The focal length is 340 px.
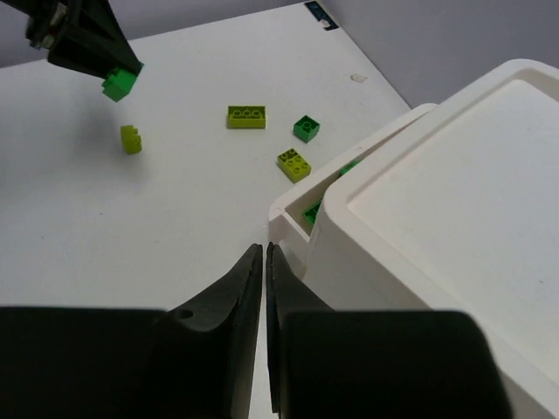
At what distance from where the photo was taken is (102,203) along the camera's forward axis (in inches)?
19.75

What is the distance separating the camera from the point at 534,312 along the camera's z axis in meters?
0.21

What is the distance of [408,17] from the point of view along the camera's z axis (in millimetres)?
570

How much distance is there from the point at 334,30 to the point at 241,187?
445 millimetres

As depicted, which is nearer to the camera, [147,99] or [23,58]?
[147,99]

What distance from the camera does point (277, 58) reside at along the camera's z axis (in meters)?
0.68

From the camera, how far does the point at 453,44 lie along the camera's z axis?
1.669 feet

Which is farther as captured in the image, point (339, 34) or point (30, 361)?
point (339, 34)

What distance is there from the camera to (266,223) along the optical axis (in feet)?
1.64

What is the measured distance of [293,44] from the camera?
27.68 inches

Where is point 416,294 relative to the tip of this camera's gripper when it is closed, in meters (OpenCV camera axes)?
(0.083, 0.028, 0.042)

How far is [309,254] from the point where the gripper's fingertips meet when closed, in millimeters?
144

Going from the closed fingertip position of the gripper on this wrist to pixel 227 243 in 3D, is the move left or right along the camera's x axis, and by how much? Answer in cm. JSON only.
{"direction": "left", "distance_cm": 6.7}

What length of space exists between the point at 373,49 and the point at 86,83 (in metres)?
0.55

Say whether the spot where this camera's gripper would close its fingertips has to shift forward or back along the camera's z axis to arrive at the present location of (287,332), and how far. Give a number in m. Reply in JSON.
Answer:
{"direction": "back", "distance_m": 0.117}

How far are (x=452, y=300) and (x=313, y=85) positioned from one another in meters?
0.54

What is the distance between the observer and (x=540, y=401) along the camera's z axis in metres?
0.16

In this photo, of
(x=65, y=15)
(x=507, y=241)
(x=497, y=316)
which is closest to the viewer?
(x=497, y=316)

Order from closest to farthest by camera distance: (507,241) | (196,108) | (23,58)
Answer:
1. (507,241)
2. (196,108)
3. (23,58)

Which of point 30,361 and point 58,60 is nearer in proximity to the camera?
point 30,361

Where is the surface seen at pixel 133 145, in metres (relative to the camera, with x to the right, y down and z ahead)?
(-0.230, -0.109, 0.535)

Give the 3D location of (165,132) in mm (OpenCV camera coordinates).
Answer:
(-192, -139, 573)

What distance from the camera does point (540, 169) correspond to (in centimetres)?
26.5

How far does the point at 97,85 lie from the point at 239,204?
366 millimetres

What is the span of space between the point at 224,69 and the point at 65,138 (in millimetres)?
307

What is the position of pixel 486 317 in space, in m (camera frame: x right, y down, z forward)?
(0.127, 0.063, 0.208)

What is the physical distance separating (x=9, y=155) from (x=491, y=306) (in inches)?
26.10
